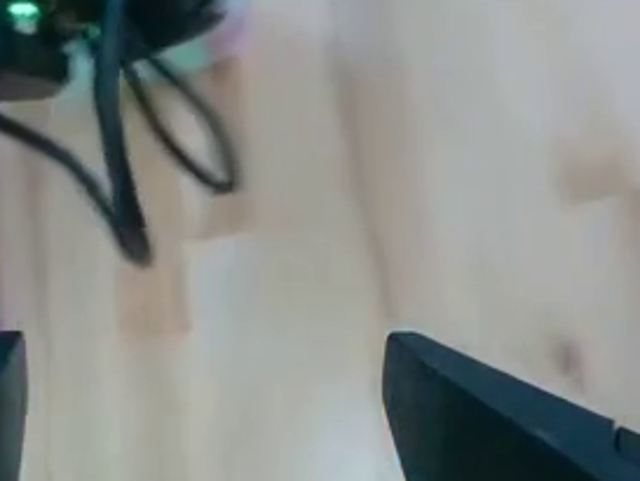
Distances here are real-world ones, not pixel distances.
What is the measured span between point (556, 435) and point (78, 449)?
1.180 ft

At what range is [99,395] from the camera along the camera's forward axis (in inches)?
15.65

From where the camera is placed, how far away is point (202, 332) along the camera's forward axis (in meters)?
0.392

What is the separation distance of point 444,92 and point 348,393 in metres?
0.153

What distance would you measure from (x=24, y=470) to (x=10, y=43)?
278mm

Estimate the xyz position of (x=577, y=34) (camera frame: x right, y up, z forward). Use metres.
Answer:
(0.116, 0.096, 0.383)

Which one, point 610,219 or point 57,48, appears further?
point 610,219

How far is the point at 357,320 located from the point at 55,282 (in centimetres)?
17.5

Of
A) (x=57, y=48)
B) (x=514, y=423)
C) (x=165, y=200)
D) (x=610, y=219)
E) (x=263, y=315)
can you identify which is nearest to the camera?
(x=514, y=423)

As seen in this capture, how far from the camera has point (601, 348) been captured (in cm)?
34.8

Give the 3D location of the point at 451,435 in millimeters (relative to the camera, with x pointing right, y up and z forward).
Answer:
(15, -23, 94)

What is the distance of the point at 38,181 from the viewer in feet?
1.448

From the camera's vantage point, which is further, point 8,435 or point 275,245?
point 275,245

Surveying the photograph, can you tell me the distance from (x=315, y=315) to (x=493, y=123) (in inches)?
4.87

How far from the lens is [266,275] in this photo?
392mm

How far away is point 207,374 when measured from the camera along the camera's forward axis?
387 mm

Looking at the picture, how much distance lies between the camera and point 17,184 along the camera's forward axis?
445mm

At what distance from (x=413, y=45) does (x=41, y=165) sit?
225 mm

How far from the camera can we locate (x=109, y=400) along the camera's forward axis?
0.396 meters

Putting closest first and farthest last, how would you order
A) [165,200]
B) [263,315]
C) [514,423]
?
[514,423], [263,315], [165,200]

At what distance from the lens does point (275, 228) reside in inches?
15.64

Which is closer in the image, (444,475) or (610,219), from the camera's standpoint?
(444,475)

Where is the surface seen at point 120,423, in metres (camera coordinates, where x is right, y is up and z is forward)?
(-0.105, -0.097, 0.391)
